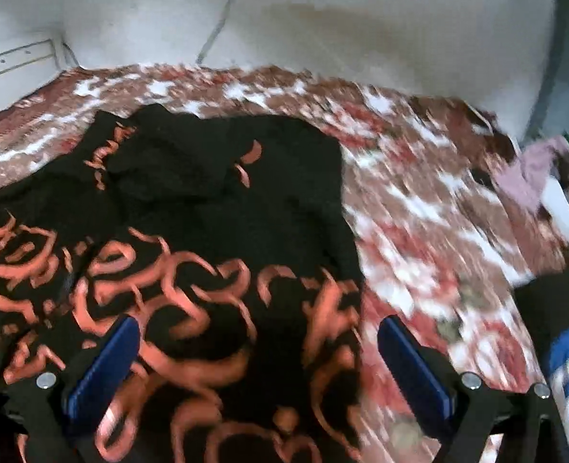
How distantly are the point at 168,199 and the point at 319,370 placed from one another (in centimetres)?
25.1

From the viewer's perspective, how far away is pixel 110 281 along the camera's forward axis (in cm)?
23.4

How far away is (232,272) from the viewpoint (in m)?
0.27

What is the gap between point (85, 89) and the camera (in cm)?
80.8

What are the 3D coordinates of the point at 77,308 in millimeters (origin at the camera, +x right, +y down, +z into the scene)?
(-175, 65, 200)

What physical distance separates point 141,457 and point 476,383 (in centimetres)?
17.9

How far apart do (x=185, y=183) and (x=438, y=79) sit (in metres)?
1.02

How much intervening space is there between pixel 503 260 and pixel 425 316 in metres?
0.27

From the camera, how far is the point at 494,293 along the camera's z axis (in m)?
0.35

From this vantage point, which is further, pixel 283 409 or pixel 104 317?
pixel 104 317

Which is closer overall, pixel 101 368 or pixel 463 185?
pixel 101 368

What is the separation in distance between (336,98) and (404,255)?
0.68 meters

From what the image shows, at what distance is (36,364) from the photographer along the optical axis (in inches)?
5.53

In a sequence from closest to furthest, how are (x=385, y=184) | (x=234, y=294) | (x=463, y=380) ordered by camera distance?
(x=463, y=380) < (x=234, y=294) < (x=385, y=184)

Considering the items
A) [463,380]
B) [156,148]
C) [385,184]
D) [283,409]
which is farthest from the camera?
[385,184]

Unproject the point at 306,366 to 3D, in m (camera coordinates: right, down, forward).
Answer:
(0.018, 0.101, 0.205)

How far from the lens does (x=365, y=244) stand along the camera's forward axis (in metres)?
0.38

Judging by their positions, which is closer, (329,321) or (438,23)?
(329,321)

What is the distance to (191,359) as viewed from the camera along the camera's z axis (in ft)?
0.61

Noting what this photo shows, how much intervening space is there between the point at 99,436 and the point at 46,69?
4.805 ft

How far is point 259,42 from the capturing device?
91.0 cm

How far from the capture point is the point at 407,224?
0.45 m

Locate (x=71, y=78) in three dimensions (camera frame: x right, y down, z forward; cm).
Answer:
(-86.5, -64.5, 85.7)
